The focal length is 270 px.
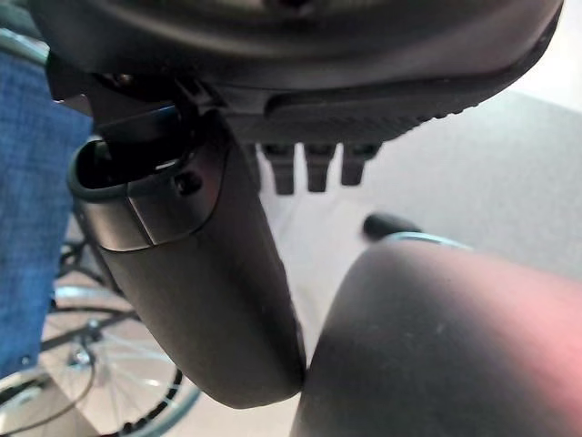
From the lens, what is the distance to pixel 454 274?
7.6 centimetres

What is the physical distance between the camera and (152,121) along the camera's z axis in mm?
54

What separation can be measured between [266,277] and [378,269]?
37 millimetres

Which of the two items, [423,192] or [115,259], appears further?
[423,192]

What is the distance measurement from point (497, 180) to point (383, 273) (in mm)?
598

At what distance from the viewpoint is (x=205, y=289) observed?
0.227 ft

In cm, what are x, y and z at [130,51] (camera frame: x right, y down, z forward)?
(-2.7, -2.9, 4.6)

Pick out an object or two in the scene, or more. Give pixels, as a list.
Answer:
- spoked wheel (91, 382)

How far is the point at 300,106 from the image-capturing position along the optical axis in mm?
61

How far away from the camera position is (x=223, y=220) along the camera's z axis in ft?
0.208

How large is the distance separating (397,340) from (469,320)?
17 millimetres

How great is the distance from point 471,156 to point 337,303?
59.9 centimetres

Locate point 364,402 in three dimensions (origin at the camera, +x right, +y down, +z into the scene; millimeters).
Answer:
(17, 41, 65)

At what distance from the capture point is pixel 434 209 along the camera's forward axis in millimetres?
569

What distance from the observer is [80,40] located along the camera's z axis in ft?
0.144

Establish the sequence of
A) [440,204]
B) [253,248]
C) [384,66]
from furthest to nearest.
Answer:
[440,204] → [253,248] → [384,66]

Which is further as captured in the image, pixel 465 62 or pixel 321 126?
pixel 321 126

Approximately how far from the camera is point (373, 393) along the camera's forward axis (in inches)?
2.49
